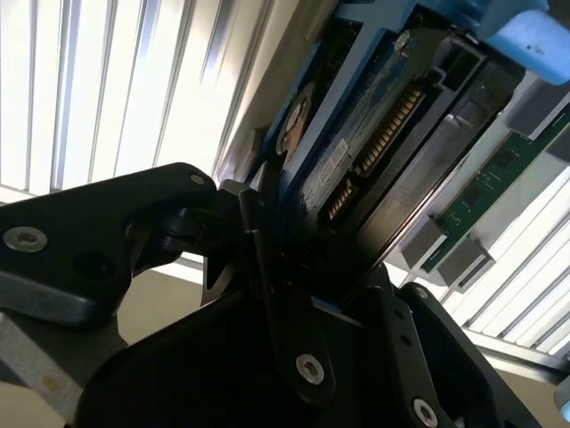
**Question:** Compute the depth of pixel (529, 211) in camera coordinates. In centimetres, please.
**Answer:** Close to 26.2 cm.

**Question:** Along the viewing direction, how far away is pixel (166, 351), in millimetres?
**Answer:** Approximately 62 mm.

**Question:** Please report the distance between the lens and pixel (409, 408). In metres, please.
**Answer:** Approximately 0.064 m.

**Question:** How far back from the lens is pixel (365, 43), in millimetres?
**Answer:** It's 105 mm away.

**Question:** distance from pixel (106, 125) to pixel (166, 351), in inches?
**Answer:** Approximately 8.1 in.

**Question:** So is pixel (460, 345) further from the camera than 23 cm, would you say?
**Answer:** No.

